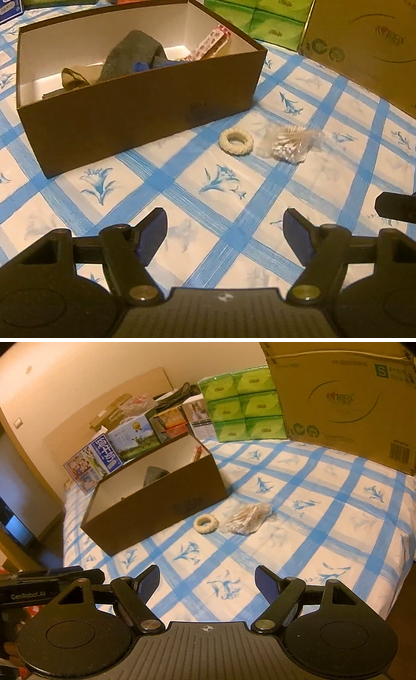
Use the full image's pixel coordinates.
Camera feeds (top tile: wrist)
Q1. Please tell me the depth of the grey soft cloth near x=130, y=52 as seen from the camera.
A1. 385 millimetres

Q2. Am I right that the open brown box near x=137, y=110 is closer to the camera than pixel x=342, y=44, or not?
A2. yes

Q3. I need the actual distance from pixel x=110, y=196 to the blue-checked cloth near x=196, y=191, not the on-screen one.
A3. 106 millimetres

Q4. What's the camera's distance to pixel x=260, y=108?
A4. 463 millimetres

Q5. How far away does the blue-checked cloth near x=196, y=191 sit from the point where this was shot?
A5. 344 millimetres

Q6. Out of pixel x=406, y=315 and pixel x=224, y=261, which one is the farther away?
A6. pixel x=224, y=261

